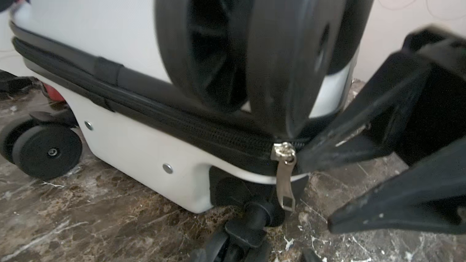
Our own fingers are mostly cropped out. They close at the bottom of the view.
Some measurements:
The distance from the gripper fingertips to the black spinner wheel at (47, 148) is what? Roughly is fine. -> 26 cm.
